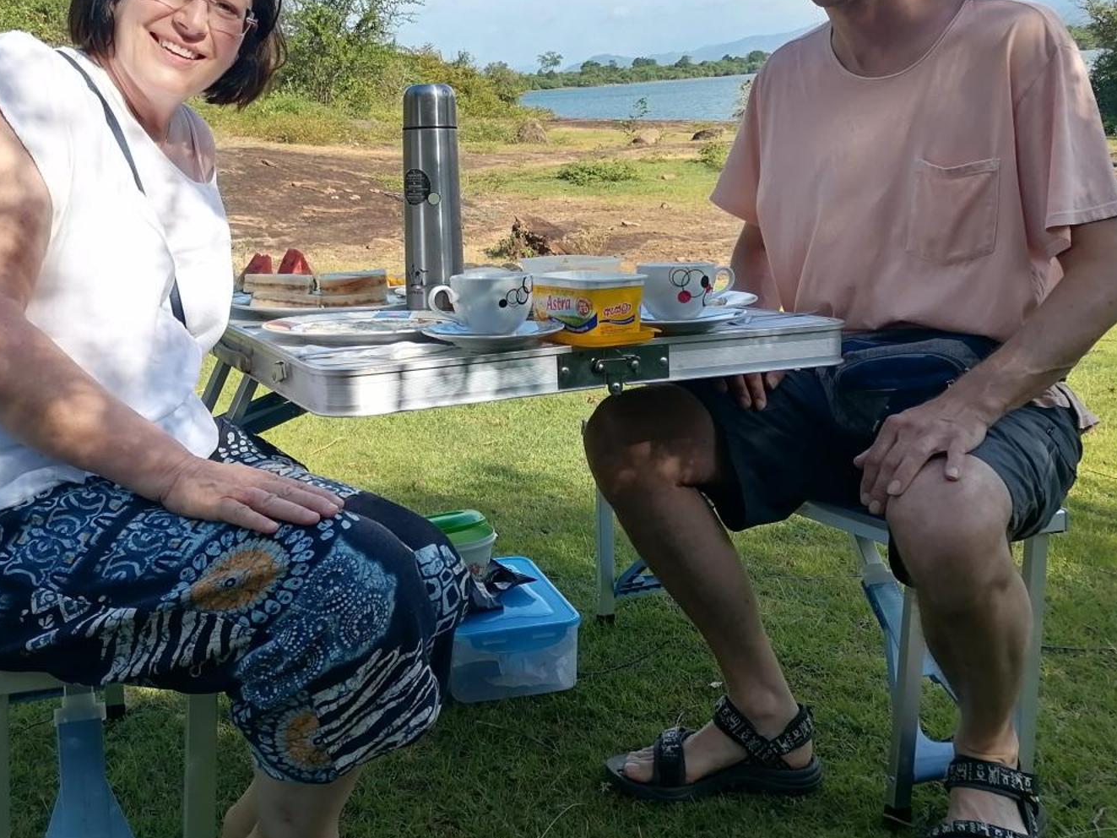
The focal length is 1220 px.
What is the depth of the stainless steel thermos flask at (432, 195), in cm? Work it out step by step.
Edge pixels: (421, 84), (428, 306)
Physical size ~ 38.7 cm
Apparent size = sqrt((428 - 421)**2 + (306 - 84)**2) = 222 px
Depth = focal length * physical size / apparent size = 1220 * 38.7 / 222 = 212.7 cm
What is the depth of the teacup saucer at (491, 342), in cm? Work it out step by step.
Edge pixels: (421, 330), (559, 331)
Physical size ~ 18.7 cm
Apparent size = sqrt((559 - 421)**2 + (331 - 330)**2) = 138 px
Depth = focal length * physical size / apparent size = 1220 * 18.7 / 138 = 165.3 cm
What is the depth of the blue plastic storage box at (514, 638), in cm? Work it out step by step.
Edge pixels: (514, 556), (514, 698)
Physical size ~ 29.8 cm
Apparent size = 698 - 556 = 142 px
Depth = focal length * physical size / apparent size = 1220 * 29.8 / 142 = 256.0 cm
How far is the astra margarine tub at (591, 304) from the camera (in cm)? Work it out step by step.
Edge pixels: (532, 308), (642, 308)
Physical size ~ 14.9 cm
Apparent size = 642 - 532 = 110 px
Depth = focal length * physical size / apparent size = 1220 * 14.9 / 110 = 165.3 cm
